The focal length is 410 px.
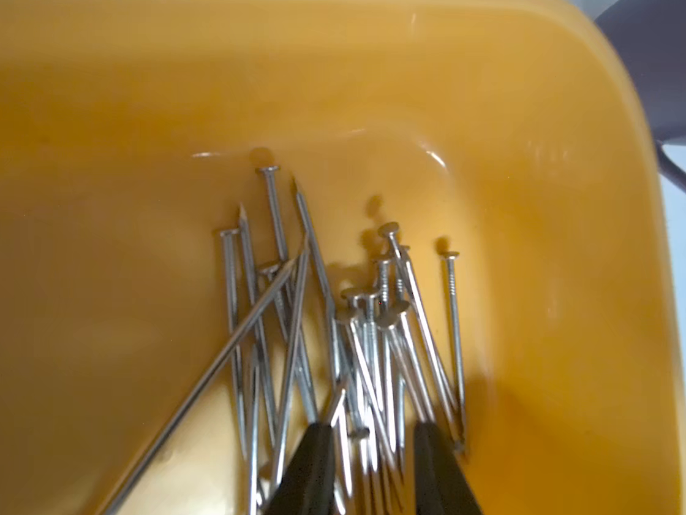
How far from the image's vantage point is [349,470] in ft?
0.440

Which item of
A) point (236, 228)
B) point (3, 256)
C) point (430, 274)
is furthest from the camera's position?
point (430, 274)

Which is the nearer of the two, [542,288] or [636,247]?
[636,247]

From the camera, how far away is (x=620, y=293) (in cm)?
10.8

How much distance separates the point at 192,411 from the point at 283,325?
29mm

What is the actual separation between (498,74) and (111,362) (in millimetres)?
113

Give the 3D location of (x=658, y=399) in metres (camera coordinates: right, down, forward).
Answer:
(0.084, 0.035, 0.107)

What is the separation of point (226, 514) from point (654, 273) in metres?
0.127

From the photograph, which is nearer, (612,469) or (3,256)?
(3,256)

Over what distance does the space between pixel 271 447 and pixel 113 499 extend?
1.46 inches

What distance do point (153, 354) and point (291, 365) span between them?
3.5 centimetres

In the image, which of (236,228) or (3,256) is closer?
(3,256)

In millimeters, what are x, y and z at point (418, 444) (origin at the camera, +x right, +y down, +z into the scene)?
(17, 37, 92)

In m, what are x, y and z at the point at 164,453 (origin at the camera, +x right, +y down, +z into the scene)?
(-0.043, 0.044, 0.112)

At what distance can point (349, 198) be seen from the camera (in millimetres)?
128

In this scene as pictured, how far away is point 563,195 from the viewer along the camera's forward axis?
112 mm

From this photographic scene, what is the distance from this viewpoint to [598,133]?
0.096 metres

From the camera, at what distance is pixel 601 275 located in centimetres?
11.1

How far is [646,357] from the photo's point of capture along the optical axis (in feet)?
0.350

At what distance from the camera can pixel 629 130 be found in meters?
0.091

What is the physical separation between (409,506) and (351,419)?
0.133 ft

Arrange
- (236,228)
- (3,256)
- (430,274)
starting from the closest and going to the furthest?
(3,256)
(236,228)
(430,274)

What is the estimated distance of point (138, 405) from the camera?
4.26 inches
